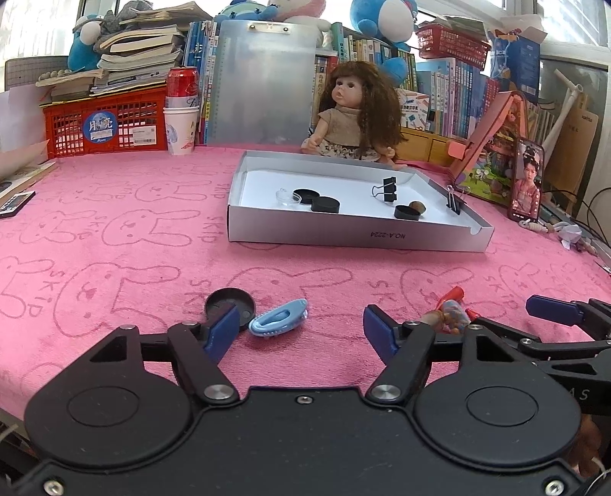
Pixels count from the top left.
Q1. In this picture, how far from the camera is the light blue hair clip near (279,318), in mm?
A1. 172

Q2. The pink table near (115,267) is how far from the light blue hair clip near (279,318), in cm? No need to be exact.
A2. 15

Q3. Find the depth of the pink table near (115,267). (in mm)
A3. 201

